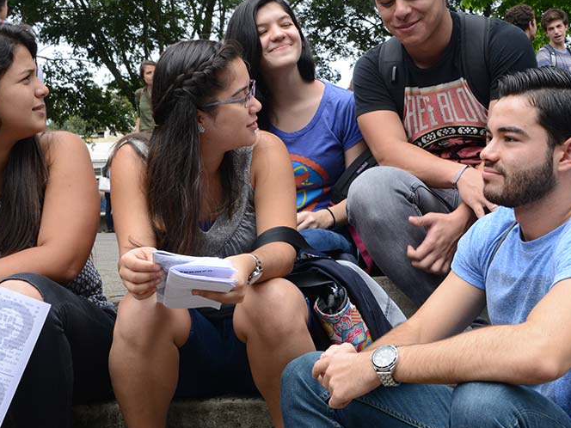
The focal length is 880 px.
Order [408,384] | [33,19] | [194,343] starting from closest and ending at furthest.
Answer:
[408,384] → [194,343] → [33,19]

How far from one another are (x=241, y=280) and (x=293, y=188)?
0.57m

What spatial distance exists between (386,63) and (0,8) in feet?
10.1

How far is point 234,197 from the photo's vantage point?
2810 millimetres

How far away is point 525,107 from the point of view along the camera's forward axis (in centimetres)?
200

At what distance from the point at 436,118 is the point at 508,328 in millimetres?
1460

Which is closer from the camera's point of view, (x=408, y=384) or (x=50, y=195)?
(x=408, y=384)

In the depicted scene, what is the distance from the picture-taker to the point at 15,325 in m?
2.31

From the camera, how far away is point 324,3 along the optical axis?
15476 mm

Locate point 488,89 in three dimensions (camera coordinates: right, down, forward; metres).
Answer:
(0.71, -0.43, 3.06)

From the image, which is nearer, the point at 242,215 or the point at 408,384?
the point at 408,384

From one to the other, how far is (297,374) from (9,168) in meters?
1.23

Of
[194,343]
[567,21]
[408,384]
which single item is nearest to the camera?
[408,384]

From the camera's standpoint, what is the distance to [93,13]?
14171 mm

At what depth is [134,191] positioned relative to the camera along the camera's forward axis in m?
2.68

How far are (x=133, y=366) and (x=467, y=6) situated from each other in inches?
577

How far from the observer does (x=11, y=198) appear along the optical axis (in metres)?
2.69

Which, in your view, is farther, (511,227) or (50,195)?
(50,195)

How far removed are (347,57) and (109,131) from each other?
513 centimetres

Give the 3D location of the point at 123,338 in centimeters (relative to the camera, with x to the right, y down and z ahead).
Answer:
(-45, 35, 246)

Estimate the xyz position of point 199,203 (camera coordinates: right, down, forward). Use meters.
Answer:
(-0.26, -0.03, 2.69)

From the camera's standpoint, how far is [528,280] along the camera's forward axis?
6.58ft

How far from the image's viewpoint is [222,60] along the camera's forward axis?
2711mm
